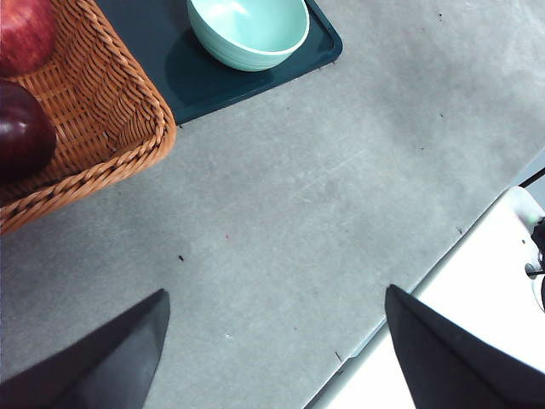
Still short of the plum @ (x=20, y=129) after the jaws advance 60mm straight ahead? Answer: yes
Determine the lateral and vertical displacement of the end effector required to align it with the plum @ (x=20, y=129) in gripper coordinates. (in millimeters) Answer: 158mm left, then 32mm up
